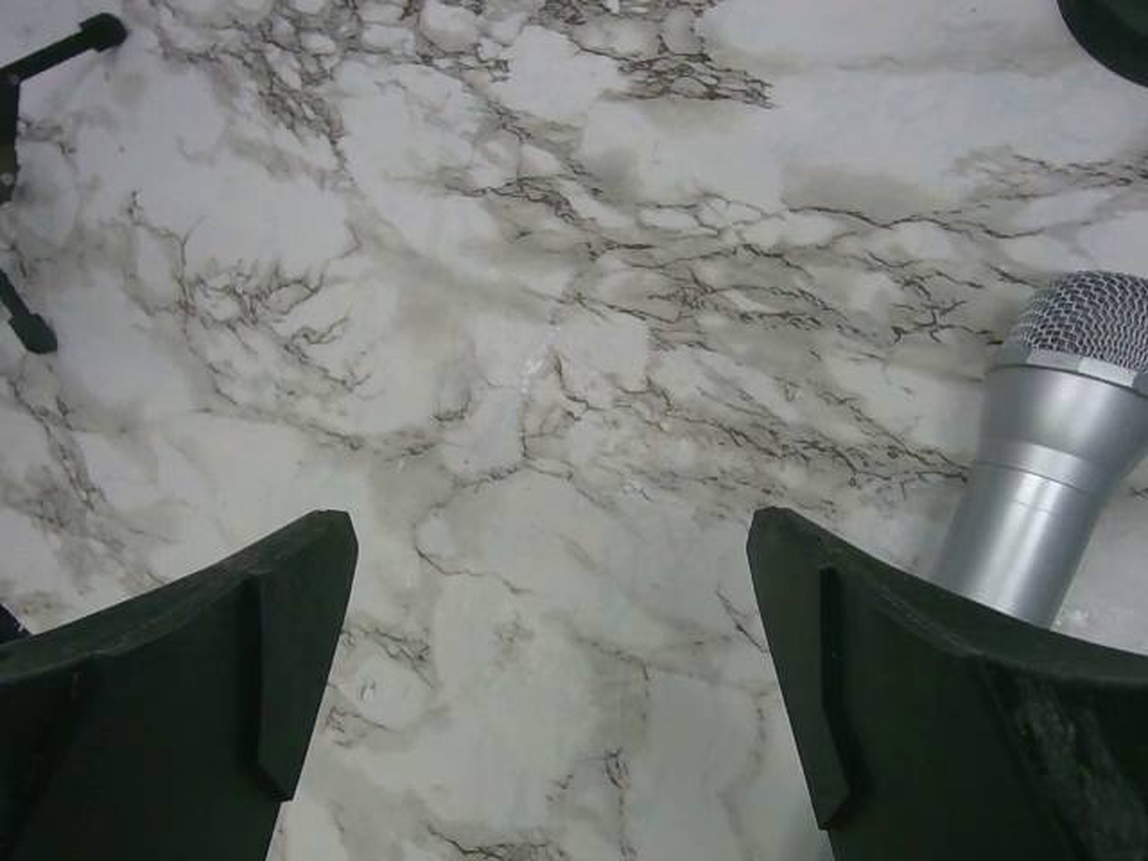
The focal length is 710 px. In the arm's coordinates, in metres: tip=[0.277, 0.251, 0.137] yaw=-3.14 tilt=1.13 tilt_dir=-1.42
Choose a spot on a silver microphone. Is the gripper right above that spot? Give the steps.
Silver microphone: at (1066, 381)
Spot straight below the gripper: (662, 559)
Offset right in the image ~ 0.123 m
Offset up in the image ~ 0.042 m
Image right, in the arm's axes = (cos(yaw), sin(yaw)) = (cos(-3.14), sin(-3.14)) = (-1.000, -0.002)
Image up, in the arm's axes = (-sin(yaw), cos(yaw)) = (0.002, -1.000)
Move = offset right * image right + offset up * image up = 0.123 * (-1.000, -0.002) + 0.042 * (0.002, -1.000) = (-0.123, -0.042) m
Goal = tip + move = (0.277, 0.251) + (-0.123, -0.042) = (0.154, 0.209) m
Distance to move = sqrt((-0.123)**2 + (-0.042)**2) = 0.130 m
Lined up (within 0.02 m)? 0.130 >= 0.02, so no
